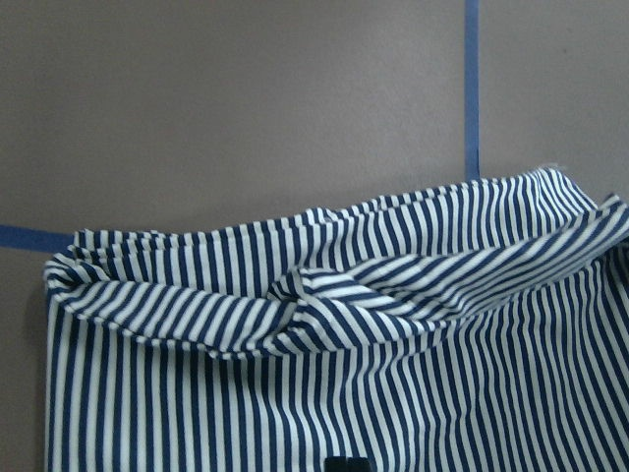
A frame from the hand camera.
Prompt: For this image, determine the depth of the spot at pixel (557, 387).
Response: Estimated at 24.4 centimetres.

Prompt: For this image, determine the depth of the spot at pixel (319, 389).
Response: Estimated at 21.4 centimetres.

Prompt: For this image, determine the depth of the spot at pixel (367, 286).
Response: Estimated at 22.8 centimetres.

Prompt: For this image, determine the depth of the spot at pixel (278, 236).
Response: Estimated at 22.5 centimetres.

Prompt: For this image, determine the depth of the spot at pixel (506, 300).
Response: Estimated at 24.7 centimetres.

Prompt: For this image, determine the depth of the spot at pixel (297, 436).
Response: Estimated at 20.6 centimetres.

